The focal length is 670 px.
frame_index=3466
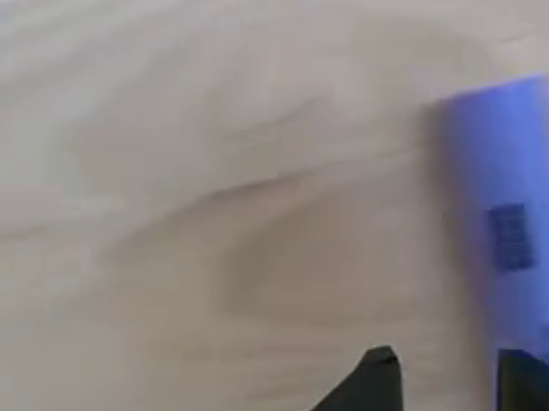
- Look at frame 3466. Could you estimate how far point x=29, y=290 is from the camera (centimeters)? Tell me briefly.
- Depth: 12.4 cm.
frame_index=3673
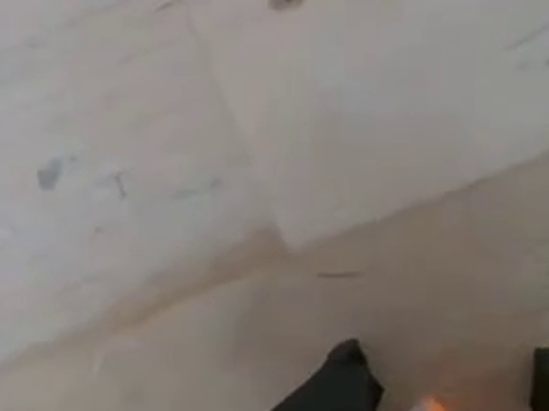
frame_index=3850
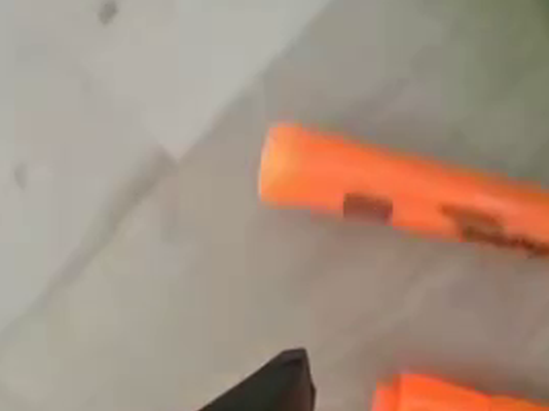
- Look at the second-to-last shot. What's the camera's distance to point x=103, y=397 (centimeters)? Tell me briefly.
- Looks like 10.8 cm.
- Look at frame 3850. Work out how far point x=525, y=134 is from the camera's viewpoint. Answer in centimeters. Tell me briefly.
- 16.5 cm.
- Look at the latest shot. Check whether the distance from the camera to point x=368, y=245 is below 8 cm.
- no
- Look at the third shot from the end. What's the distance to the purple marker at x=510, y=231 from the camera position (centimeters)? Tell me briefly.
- The depth is 11.5 cm.
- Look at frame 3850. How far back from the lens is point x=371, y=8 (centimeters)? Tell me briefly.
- 16.8 cm.
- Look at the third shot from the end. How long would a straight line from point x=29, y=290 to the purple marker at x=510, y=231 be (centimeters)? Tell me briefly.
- Roughly 8.6 cm in a straight line.
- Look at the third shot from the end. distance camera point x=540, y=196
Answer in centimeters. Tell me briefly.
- It's about 11.2 cm away.
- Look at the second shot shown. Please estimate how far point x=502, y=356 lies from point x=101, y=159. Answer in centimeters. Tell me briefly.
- 6.6 cm or so.
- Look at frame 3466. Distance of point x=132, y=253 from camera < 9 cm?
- no
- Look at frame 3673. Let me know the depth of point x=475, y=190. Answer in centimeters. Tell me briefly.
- Point x=475, y=190 sits about 9.3 cm away.
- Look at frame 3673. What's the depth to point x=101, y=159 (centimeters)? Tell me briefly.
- It's about 10.2 cm away.
